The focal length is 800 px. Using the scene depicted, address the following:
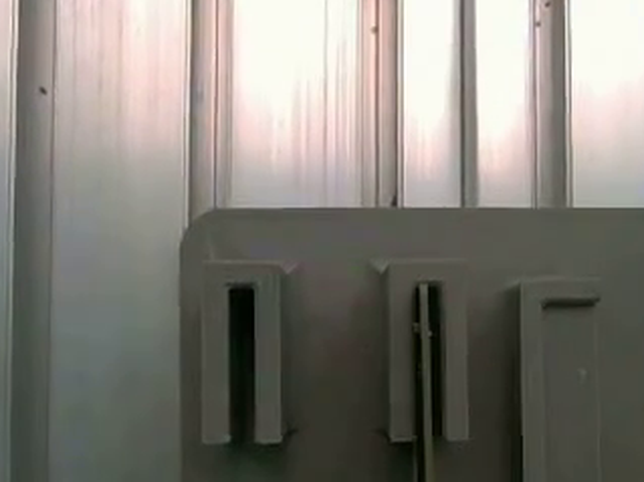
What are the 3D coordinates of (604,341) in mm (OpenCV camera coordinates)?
(63, 22, 173)

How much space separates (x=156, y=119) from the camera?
7.53 inches

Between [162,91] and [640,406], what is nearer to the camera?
[640,406]

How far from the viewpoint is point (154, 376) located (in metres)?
0.18

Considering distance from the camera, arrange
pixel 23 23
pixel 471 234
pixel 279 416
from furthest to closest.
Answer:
pixel 23 23 → pixel 471 234 → pixel 279 416

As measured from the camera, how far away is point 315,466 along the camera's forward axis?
0.17 m

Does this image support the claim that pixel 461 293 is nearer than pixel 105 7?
Yes

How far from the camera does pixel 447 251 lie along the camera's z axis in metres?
0.18

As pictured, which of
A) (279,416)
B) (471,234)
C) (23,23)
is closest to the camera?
(279,416)

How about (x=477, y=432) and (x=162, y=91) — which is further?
(x=162, y=91)

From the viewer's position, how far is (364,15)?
0.20 m

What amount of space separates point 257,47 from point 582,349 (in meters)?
0.10

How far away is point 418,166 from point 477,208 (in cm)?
1.8

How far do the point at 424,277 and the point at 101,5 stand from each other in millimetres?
102

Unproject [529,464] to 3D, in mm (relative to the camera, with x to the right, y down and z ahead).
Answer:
(43, 47, 161)

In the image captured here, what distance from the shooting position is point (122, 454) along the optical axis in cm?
18.0

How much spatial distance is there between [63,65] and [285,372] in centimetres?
9.1

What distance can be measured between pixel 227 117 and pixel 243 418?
7.4 cm

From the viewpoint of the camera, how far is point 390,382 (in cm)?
16.1

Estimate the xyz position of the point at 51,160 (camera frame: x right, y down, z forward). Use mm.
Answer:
(-63, -18, 193)

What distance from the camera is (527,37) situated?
0.633 ft

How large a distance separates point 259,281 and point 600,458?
0.268ft

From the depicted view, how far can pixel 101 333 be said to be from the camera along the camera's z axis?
0.18m
